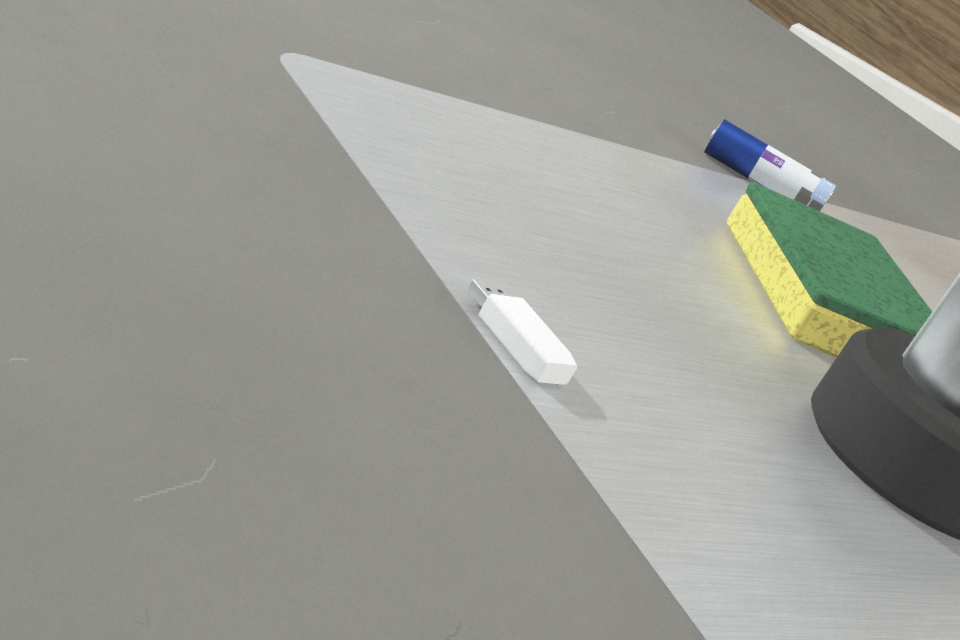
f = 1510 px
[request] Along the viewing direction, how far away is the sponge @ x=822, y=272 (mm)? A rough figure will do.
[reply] 642 millimetres, roughly.
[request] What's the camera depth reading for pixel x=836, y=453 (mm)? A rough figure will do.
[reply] That's 544 millimetres.
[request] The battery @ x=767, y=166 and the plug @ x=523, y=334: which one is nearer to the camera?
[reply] I'd say the plug.
